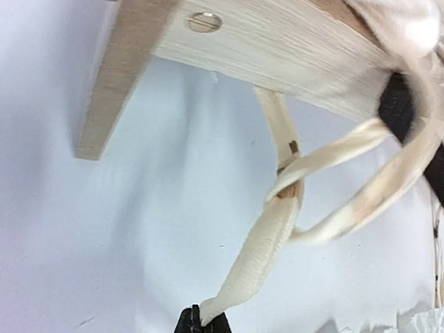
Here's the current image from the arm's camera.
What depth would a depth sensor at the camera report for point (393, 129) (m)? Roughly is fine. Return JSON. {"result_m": 0.10}
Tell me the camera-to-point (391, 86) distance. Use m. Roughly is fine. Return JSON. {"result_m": 0.10}
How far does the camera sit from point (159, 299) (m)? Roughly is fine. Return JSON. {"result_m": 0.15}
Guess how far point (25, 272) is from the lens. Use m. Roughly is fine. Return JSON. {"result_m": 0.11}
